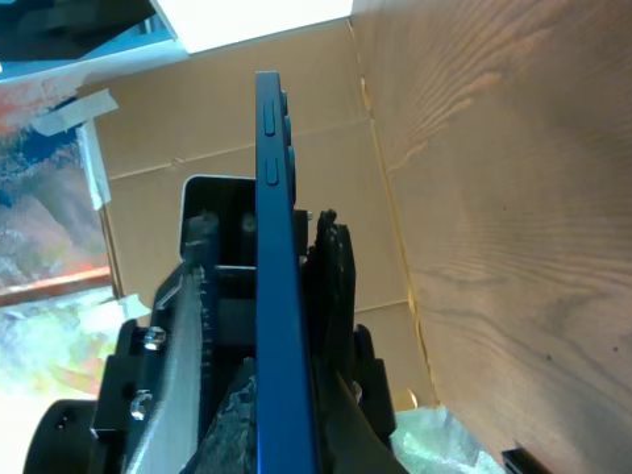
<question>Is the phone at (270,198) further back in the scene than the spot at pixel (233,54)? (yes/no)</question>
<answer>no</answer>
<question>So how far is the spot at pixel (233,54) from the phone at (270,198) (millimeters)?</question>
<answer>868</answer>
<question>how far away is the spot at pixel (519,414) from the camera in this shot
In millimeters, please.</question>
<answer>490</answer>
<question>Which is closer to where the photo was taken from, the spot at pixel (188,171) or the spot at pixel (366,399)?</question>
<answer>spot at pixel (366,399)</answer>
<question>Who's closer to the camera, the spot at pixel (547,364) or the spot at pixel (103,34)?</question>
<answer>spot at pixel (547,364)</answer>
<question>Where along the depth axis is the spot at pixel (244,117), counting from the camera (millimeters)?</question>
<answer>862</answer>
